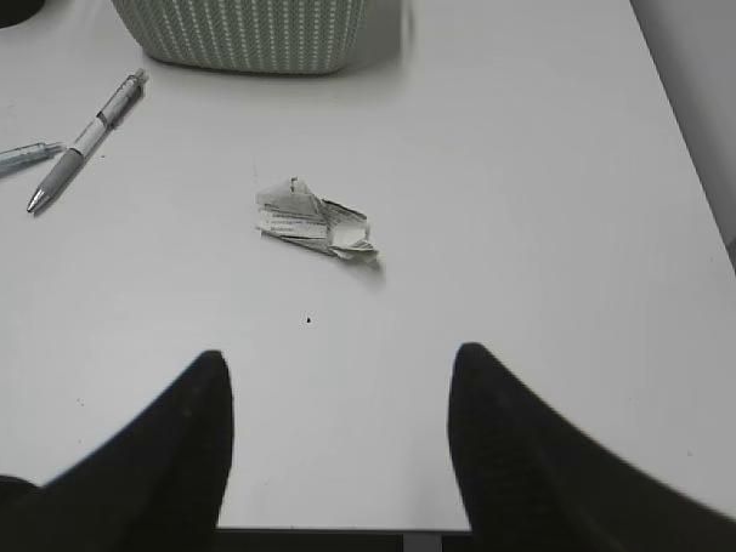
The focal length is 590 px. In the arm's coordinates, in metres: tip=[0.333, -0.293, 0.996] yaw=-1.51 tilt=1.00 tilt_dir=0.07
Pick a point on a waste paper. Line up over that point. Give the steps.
Waste paper: pixel (315, 222)
Where the gripper would land: (343, 548)
Error right in the image ≈ -0.016 m
Error up in the image ≈ 0.189 m
Image right, in the arm's axes = (cos(yaw), sin(yaw)) = (cos(-1.51), sin(-1.51)) = (0.061, -0.998)
Image up, in the arm's axes = (-sin(yaw), cos(yaw)) = (0.998, 0.061)
Move = error right · image right + error up · image up = -0.016 · (0.061, -0.998) + 0.189 · (0.998, 0.061) = (0.188, 0.027) m
Goal = tip + move = (0.333, -0.293) + (0.188, 0.027) = (0.521, -0.266) m
Length of the move = √(0.188² + 0.027²) = 0.190 m
Already lined up (within 0.02 m)? 0.190 ≥ 0.02, so no
